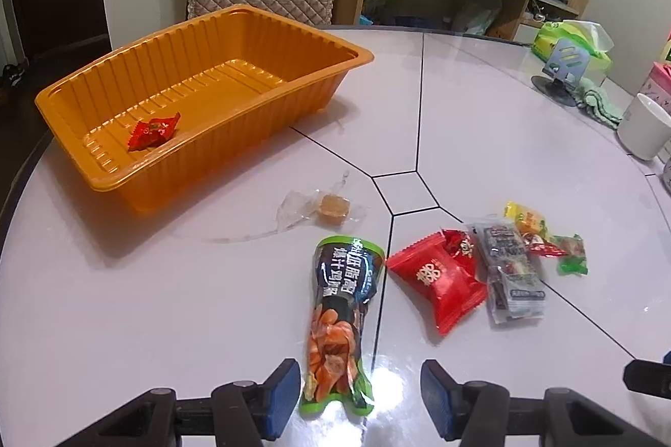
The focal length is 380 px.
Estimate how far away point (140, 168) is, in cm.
19.5
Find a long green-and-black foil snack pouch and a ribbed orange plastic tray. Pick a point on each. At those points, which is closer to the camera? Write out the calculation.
Long green-and-black foil snack pouch: at (341, 314), depth ≈ 21.3 cm
Ribbed orange plastic tray: at (204, 101), depth ≈ 34.2 cm
Comparison: 21.3 < 34.2
Closer: long green-and-black foil snack pouch
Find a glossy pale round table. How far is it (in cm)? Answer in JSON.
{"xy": [118, 309], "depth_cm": 21.6}
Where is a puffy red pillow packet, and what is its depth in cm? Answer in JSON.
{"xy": [438, 279], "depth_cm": 23.8}
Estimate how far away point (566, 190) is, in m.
0.37
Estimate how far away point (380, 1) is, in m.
1.13
